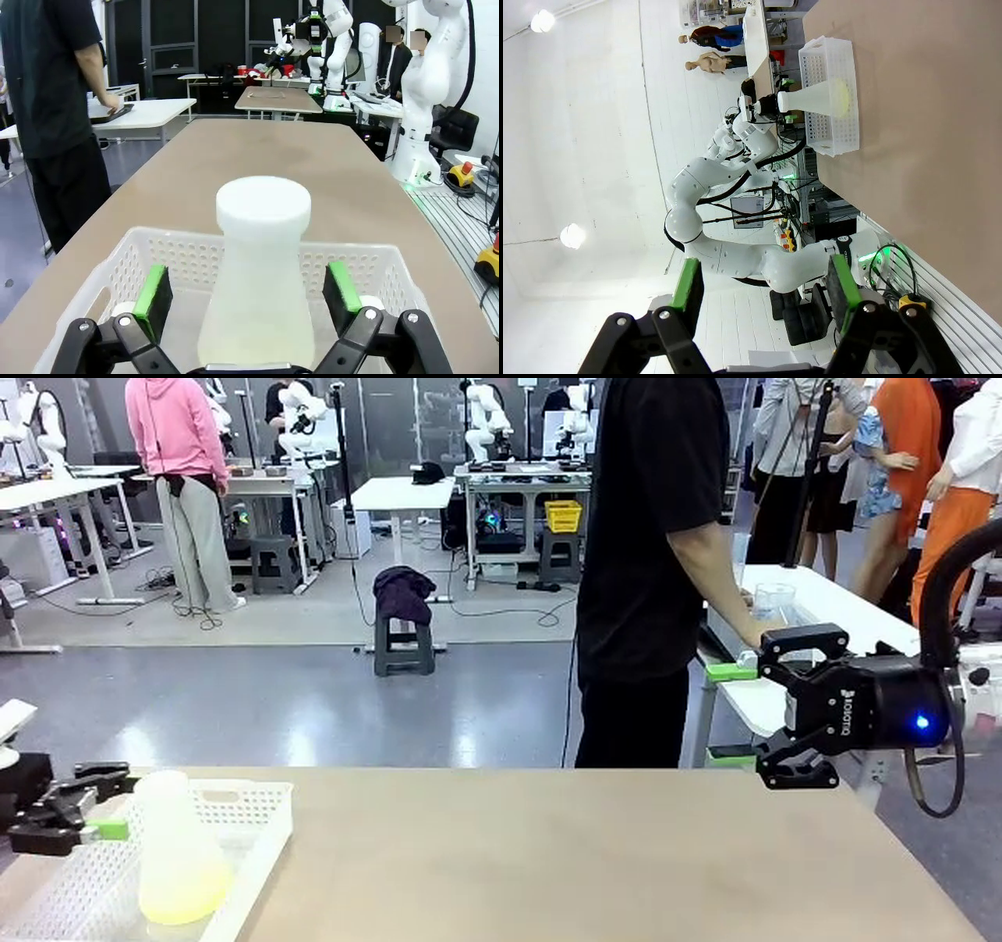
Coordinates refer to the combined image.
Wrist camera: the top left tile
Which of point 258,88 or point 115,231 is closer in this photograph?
point 115,231

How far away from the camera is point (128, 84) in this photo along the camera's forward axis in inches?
182.39

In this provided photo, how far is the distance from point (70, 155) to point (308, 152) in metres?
0.770

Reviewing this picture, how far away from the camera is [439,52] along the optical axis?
0.636 m

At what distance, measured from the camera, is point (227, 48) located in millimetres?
4138

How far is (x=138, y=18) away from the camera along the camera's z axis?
4.051 metres

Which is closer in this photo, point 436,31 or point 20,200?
point 436,31

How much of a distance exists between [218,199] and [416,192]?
874 millimetres

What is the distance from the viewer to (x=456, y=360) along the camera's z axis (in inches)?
7.80

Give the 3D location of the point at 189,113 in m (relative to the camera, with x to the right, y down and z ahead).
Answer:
(-0.940, -1.243, 4.284)

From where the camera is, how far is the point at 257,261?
0.142 metres

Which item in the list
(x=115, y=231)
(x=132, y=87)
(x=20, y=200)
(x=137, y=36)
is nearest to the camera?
(x=115, y=231)

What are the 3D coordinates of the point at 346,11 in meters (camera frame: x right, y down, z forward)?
(0.300, -0.559, 0.713)

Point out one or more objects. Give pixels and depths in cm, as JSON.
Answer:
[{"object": "flask", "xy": [262, 265], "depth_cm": 14.2}]

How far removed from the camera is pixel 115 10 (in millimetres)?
3976

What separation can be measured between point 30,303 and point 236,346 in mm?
279

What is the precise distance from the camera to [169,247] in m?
0.289

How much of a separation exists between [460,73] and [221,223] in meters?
3.450
